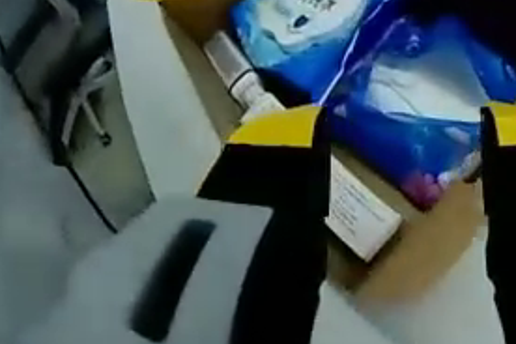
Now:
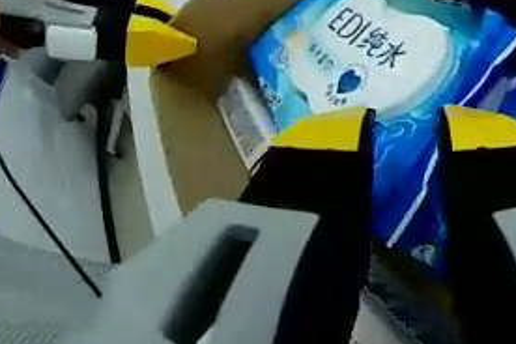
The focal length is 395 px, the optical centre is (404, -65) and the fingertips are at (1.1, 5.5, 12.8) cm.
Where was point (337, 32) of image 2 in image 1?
out of view
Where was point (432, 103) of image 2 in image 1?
[351, 29]
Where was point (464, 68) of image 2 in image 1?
[368, 6]
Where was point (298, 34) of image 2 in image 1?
out of view
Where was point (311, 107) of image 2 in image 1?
[276, 39]
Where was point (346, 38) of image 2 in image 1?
out of view
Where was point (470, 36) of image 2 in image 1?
out of view
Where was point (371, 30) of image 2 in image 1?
out of view
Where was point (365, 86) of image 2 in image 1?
[311, 23]
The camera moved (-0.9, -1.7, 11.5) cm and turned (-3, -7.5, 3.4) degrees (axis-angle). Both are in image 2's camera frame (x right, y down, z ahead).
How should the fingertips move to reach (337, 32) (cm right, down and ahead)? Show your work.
In image 1: out of view, so can't triangulate
Depth ~ 21.4 cm
Right of the camera ~ -3.7 cm
Down from the camera ~ 5.4 cm
Offset = (right, down, depth) - fingertips = (-3.7, 5.4, 21.4) - (1.1, 5.5, 12.8) = (-4.8, -0.1, 8.6) cm
Is that point where the fingertips would close? no
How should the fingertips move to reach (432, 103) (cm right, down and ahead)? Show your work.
In image 1: (351, 29)
Lens distortion: too large to triangulate
Depth ~ 14.1 cm
Right of the camera ~ 1.1 cm
Down from the camera ~ 6.4 cm
Offset = (right, down, depth) - fingertips = (1.1, 6.4, 14.1) - (1.1, 5.5, 12.8) = (0.0, 0.9, 1.3) cm
Is that point where the fingertips would close? maybe
